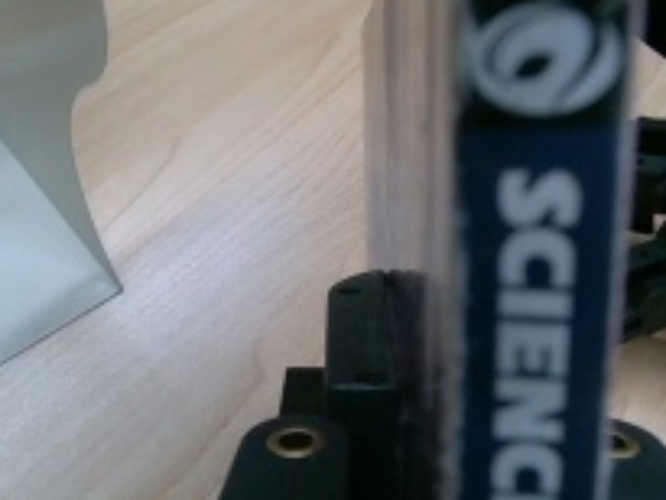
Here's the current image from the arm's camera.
<question>how far away is point column 258, row 27 from the camera in this shot</question>
<answer>Approx. 381 millimetres</answer>
<question>Point column 264, row 290 or point column 121, row 439: which one is nearer the camera?</question>
<answer>Point column 121, row 439</answer>
<question>the depth at point column 180, row 17?</question>
<answer>Approx. 371 millimetres</answer>
<question>Give me the depth of point column 628, row 297.</question>
<answer>Approx. 268 millimetres</answer>
<question>how far is it point column 264, row 290 to point column 121, row 439</question>
<answer>Approx. 84 millimetres</answer>
<question>depth of point column 99, row 345</question>
<answer>Approx. 271 millimetres</answer>
<question>Depth to point column 209, row 498, please.</question>
<answer>Approx. 250 millimetres</answer>
<question>How far is point column 99, row 345 located from point column 258, row 27?</question>
<answer>Approx. 196 millimetres</answer>
